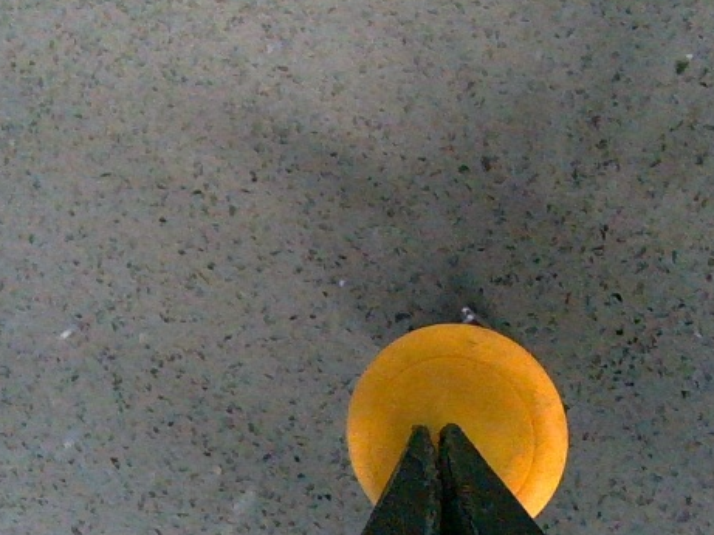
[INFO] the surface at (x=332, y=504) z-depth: 17.7 centimetres
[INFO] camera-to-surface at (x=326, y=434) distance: 17.9 centimetres
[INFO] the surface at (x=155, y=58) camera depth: 20.5 centimetres
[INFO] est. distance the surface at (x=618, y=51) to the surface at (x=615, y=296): 6.5 centimetres
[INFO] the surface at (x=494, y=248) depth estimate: 16.7 centimetres
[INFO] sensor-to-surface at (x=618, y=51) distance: 16.4 centimetres
